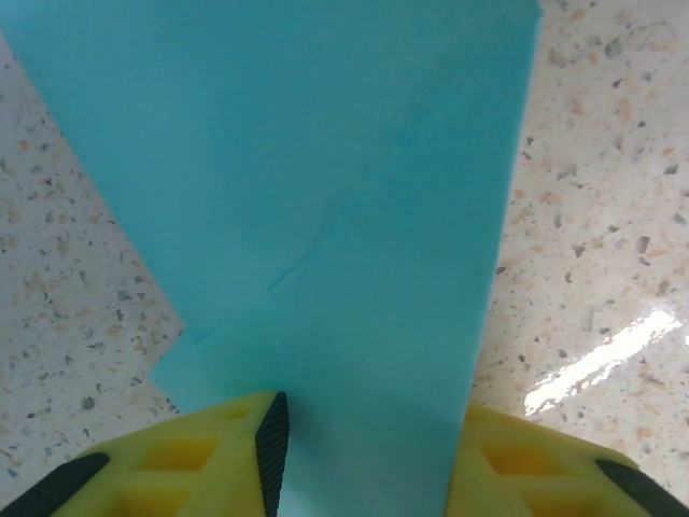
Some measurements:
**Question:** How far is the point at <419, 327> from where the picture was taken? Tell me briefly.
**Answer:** Maybe 3.7 inches.

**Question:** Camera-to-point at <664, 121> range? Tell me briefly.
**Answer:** The depth is 3.3 inches.

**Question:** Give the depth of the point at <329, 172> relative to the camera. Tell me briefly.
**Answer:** 3.7 inches, roughly.

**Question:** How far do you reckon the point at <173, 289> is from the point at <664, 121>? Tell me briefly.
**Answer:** It comes to 4.5 inches.

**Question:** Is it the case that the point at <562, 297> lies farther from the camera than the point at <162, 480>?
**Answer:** Yes

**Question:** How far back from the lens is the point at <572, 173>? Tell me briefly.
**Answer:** That's 3.4 inches.

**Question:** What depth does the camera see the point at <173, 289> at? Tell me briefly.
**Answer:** Roughly 4.0 inches.

